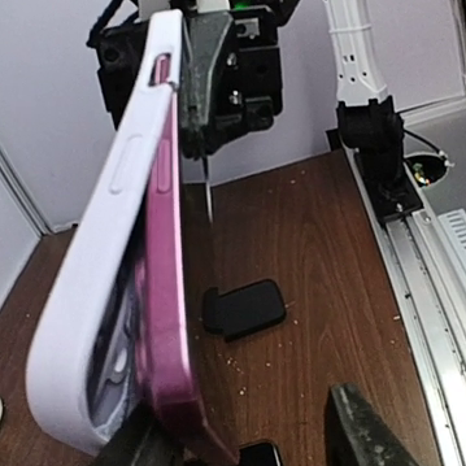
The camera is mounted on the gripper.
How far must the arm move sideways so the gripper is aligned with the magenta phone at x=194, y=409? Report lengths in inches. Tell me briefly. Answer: 0.4 in to the left, roughly.
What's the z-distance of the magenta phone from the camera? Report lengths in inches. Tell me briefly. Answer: It's about 2.6 in away.
